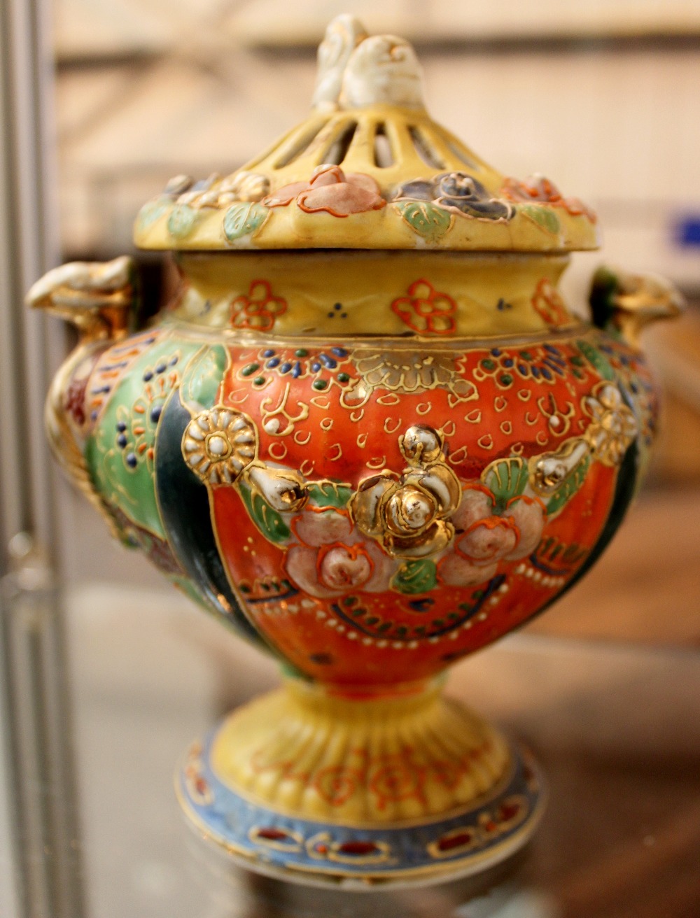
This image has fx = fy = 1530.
Query: I want the depth gap: how far behind the domed lid at (365, 177) is the fluted foot at (361, 787)?
Result: 4.6cm
Query: is the lidded urn further away than 12cm from cam
Result: yes
Query: Has the gold gilded flower at (411, 499) got more than 12cm of space between it and the camera?
Result: yes
